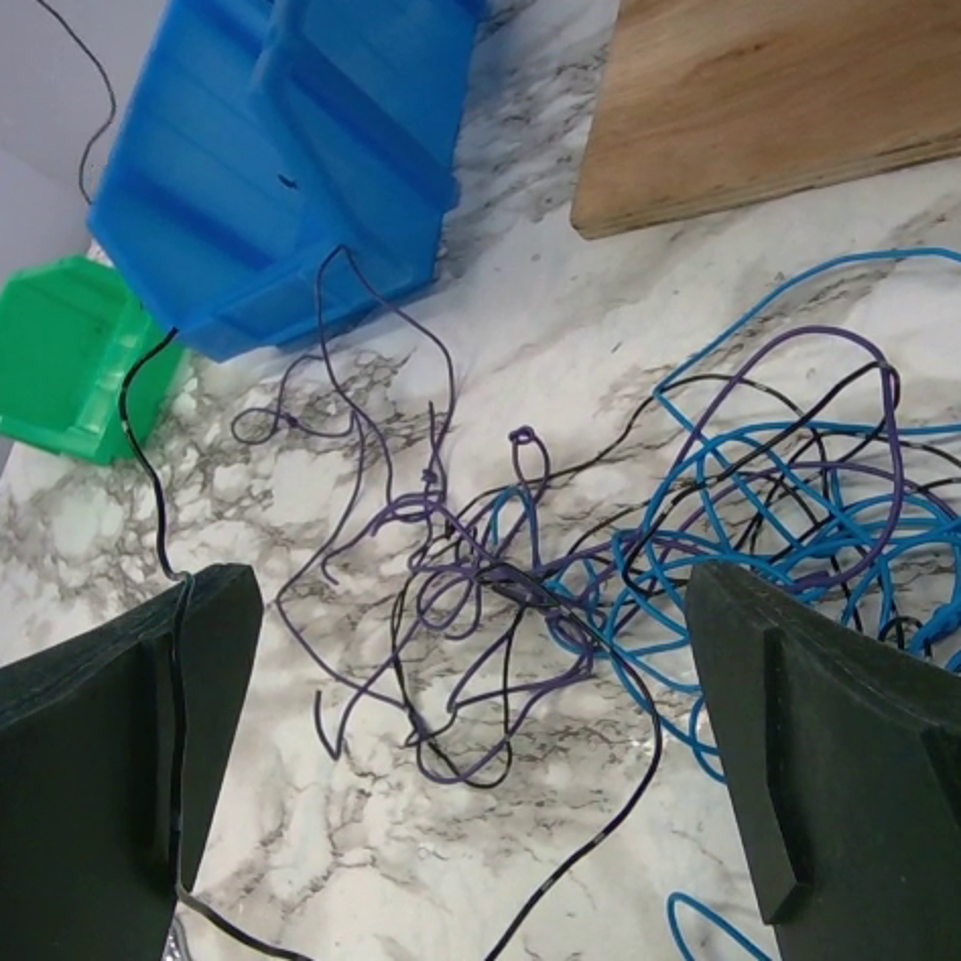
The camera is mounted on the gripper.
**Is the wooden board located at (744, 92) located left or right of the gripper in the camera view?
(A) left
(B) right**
(B) right

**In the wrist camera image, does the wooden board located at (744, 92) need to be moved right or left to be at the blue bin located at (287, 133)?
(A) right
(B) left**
(B) left

